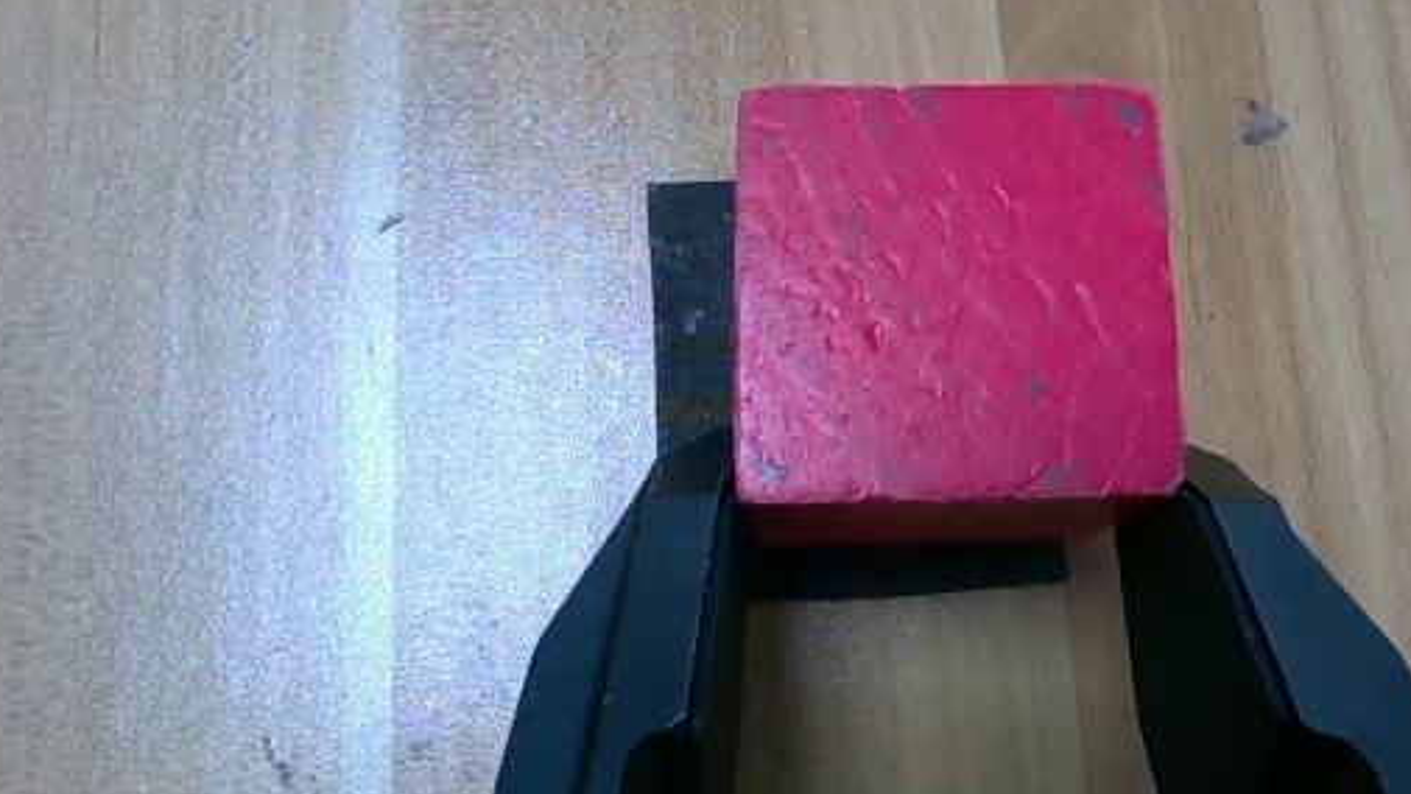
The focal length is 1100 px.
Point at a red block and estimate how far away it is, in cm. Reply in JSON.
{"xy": [959, 373], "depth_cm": 9.7}
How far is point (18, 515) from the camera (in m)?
0.13
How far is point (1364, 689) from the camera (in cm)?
8.2
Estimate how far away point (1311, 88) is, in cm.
15.3
